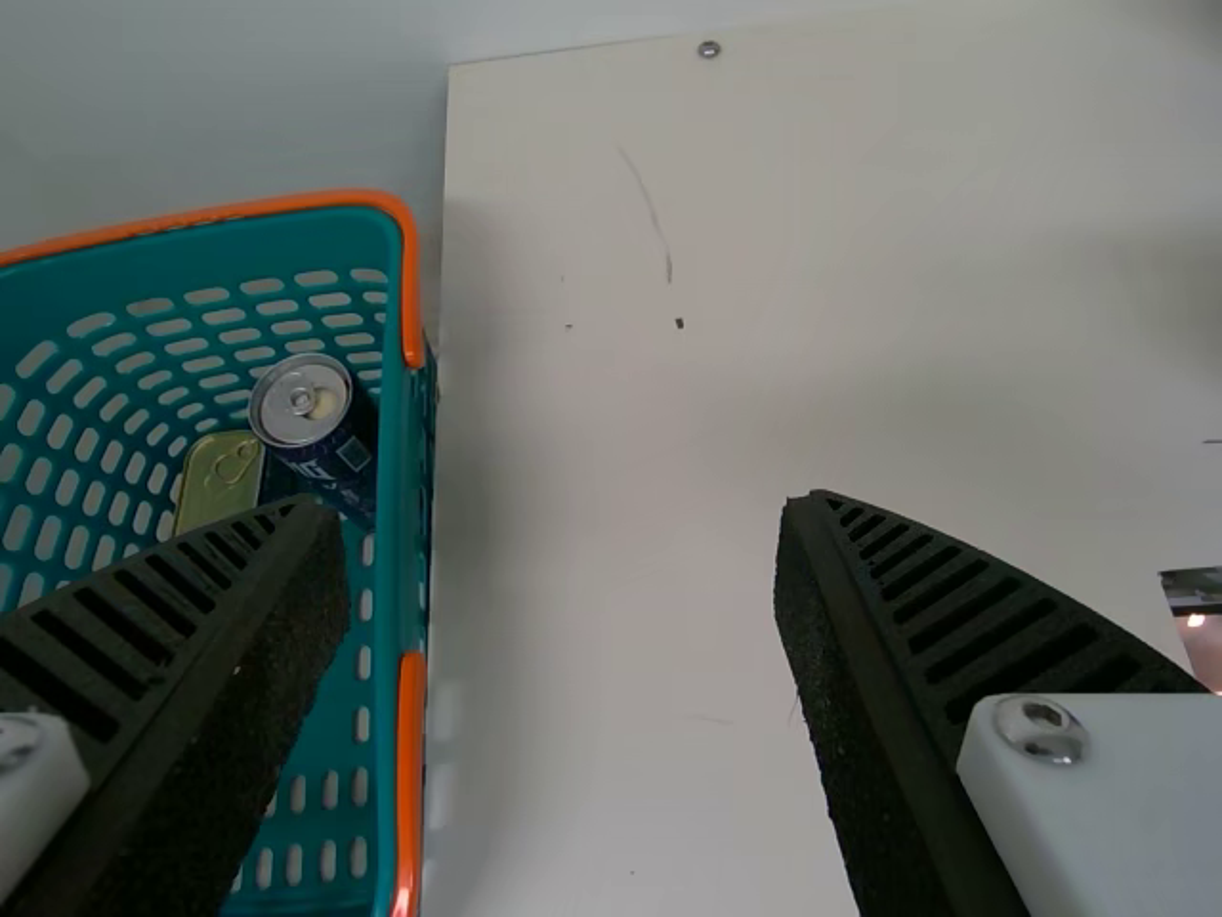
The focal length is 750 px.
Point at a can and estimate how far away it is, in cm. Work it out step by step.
Position in the image: (316, 421)
Edge pixels: (296, 472), (369, 400)
Span in pixels = sqrt((369 - 296)^2 + (472 - 400)^2) = 103 px
Actual span: about 5.2 cm
Depth = focal length * actual span / span in pixels = 750 * 5.2 / 103 = 37.9 cm
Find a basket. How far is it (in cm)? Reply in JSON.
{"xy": [142, 325], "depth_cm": 44.7}
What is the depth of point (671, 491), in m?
0.350
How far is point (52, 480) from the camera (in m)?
0.424
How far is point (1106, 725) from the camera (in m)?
0.067
